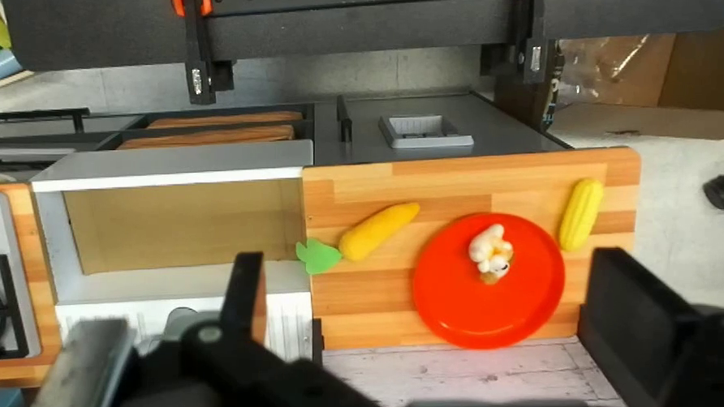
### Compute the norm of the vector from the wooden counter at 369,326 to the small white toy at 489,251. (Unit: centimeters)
19.2 centimeters

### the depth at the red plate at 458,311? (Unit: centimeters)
76.2 centimeters

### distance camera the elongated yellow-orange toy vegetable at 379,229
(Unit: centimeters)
70.8 centimeters

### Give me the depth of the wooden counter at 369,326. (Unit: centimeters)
77.5 centimeters

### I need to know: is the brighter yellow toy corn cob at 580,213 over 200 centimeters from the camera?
no

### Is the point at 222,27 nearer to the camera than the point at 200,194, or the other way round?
the point at 222,27

